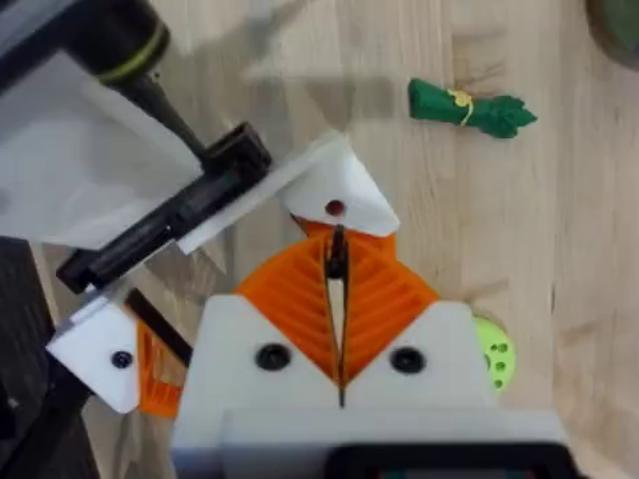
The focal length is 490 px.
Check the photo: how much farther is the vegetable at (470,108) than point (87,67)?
27.8 cm.

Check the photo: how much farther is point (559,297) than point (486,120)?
7.8 cm.

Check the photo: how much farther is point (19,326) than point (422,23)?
79.7 cm.

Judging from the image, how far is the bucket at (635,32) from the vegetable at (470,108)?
12.8 cm.

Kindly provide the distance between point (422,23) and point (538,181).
17.1 cm.

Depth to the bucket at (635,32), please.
35.2 cm.

